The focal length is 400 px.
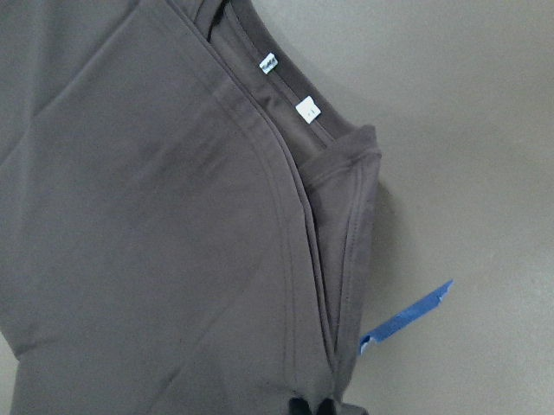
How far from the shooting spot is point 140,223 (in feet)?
1.105

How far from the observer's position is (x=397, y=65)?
0.290 metres

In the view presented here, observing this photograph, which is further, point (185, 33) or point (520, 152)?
point (185, 33)

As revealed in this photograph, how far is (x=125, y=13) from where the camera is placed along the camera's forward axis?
332 millimetres

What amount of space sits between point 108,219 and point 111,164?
0.154ft

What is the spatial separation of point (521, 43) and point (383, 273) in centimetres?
18.4

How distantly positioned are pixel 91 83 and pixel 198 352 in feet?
0.783

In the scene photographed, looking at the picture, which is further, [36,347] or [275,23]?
[36,347]

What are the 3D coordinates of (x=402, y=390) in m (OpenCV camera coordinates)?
(0.093, 0.137, 0.297)

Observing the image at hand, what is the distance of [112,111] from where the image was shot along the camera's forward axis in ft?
1.102

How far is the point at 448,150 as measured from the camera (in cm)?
28.3

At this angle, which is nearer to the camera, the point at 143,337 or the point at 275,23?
the point at 275,23

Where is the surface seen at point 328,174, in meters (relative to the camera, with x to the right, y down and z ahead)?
(0.034, -0.022, 0.273)

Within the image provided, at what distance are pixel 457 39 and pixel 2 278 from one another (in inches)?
17.24

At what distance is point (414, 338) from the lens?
293 millimetres

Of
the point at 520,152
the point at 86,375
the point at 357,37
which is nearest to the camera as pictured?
the point at 520,152

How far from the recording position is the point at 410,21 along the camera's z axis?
28.8 centimetres

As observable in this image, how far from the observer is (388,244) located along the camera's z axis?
0.294 meters

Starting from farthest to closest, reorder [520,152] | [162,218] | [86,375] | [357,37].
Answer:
[86,375]
[162,218]
[357,37]
[520,152]

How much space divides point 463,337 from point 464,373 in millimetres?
26

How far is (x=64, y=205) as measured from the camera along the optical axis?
1.168 feet

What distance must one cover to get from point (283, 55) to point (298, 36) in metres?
0.018

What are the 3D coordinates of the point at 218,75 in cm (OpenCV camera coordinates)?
(-4.6, -10.1, 30.9)
